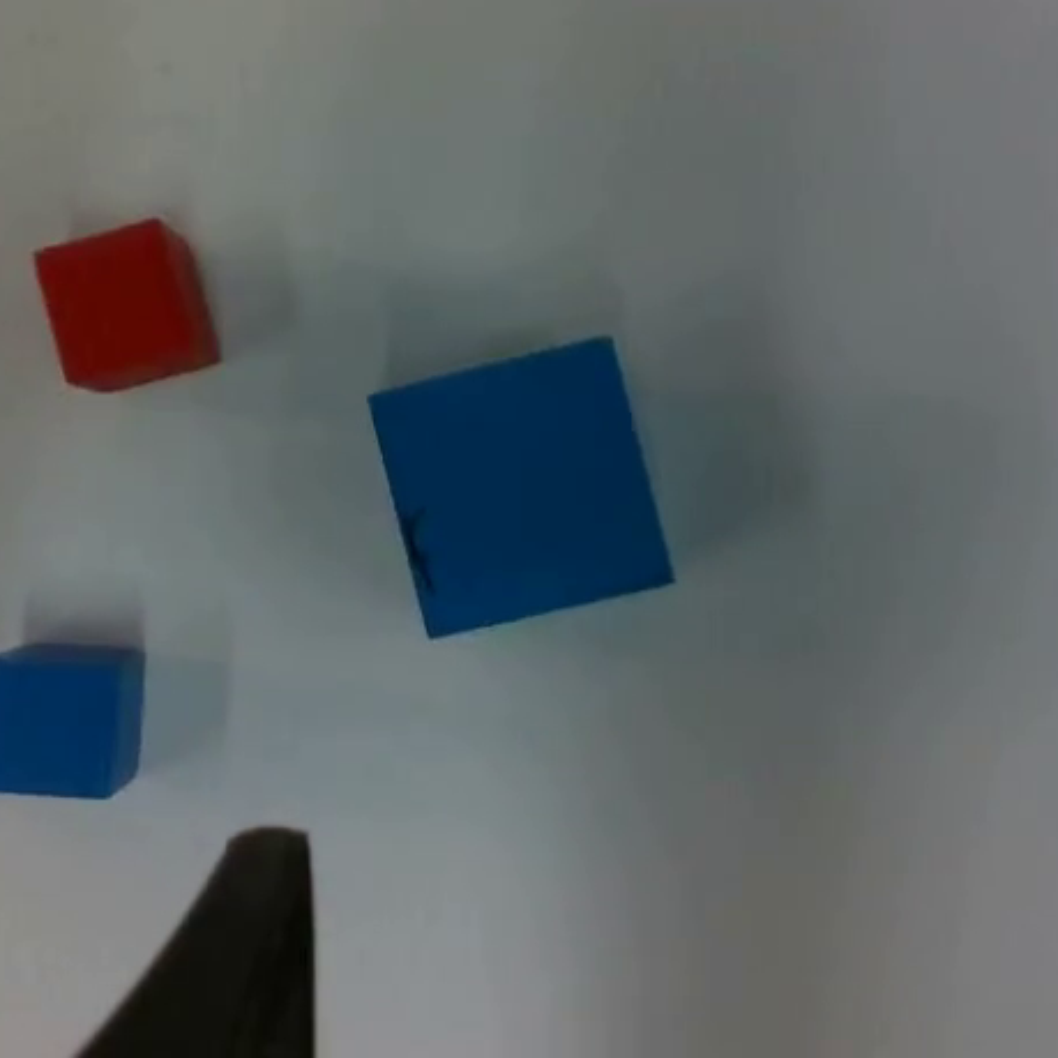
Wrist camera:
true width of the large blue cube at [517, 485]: 4.8 cm
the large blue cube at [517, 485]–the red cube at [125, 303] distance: 9.4 cm
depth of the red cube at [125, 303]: 29.8 cm
